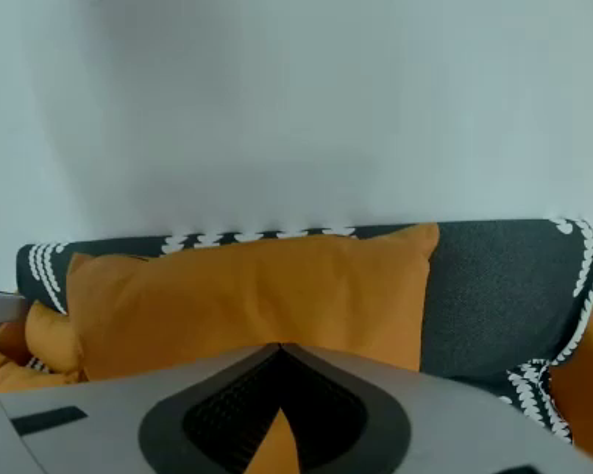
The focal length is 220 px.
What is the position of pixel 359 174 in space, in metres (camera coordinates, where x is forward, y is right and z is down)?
(0.253, 0.075, -0.074)

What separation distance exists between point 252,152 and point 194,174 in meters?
0.09

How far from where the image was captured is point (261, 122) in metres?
0.23

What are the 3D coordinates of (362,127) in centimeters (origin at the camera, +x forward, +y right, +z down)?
(21.9, 7.2, -11.7)

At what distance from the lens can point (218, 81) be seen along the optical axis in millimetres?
199

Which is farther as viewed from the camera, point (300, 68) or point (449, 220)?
point (449, 220)

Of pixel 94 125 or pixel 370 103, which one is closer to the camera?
pixel 370 103

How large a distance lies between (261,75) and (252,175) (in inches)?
4.61

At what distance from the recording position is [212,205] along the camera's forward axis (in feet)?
0.99

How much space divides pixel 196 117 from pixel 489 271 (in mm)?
420

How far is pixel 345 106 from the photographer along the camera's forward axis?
20.7 centimetres

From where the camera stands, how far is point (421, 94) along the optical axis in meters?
0.19

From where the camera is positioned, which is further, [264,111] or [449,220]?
[449,220]

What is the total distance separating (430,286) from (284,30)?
13.11 inches

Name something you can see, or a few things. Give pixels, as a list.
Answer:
- dark backrest (505, 292)

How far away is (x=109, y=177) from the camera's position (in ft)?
0.94

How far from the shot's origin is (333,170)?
0.833 ft

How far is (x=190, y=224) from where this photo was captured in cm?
32.6
